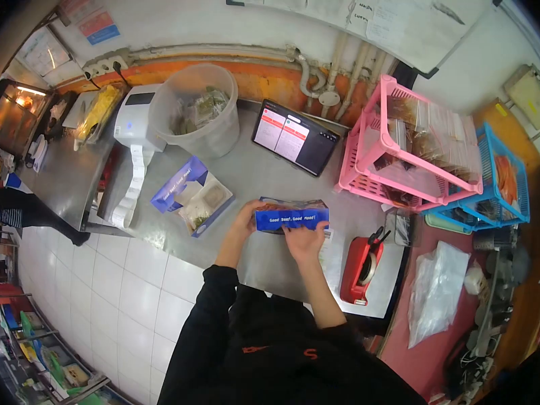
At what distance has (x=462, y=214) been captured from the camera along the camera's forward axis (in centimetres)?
52.1

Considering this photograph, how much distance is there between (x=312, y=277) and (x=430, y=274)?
431mm

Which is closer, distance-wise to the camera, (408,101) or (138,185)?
(408,101)

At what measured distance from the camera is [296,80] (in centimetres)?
54.8

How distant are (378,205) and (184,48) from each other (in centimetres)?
80.4

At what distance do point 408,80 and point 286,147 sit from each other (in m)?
0.420

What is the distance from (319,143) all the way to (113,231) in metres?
0.954

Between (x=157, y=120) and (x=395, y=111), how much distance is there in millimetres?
649

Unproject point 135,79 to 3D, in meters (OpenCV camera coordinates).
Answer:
(-0.573, -0.531, 0.635)

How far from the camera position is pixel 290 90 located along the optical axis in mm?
599

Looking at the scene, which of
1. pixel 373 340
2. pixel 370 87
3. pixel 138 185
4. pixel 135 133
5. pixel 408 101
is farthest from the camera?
pixel 373 340

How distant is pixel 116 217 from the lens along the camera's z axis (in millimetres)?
584

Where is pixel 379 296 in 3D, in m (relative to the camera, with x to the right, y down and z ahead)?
(0.353, 0.298, 0.548)

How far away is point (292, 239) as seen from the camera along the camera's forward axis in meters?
0.500

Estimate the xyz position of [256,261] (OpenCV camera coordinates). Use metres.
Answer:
(-0.042, 0.177, 0.605)

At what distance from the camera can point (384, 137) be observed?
307 mm

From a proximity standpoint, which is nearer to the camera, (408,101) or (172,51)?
(408,101)

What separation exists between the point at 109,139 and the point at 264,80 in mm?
665

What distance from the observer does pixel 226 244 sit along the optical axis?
45.9cm

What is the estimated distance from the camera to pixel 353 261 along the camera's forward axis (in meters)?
0.556

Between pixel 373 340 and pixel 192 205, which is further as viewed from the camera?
pixel 373 340

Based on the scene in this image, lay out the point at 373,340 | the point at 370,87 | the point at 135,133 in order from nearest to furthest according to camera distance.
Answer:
the point at 370,87 < the point at 135,133 < the point at 373,340

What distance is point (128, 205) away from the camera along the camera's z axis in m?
0.609
